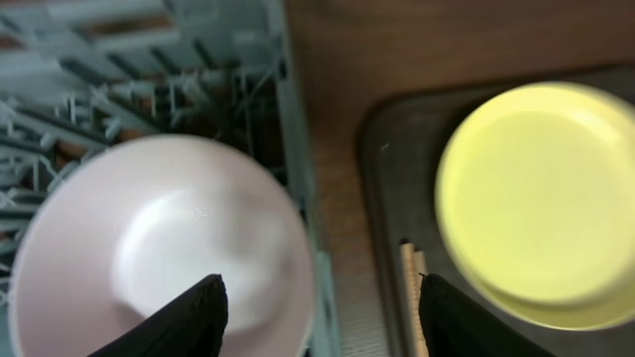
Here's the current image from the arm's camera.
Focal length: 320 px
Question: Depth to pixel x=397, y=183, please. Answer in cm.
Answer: 26.2

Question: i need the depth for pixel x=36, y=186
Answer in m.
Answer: 0.258

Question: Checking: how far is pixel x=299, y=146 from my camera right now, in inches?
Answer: 6.7

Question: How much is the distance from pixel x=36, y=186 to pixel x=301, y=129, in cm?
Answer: 23.9

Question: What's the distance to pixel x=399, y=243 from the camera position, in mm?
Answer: 255

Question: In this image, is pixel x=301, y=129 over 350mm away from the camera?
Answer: No

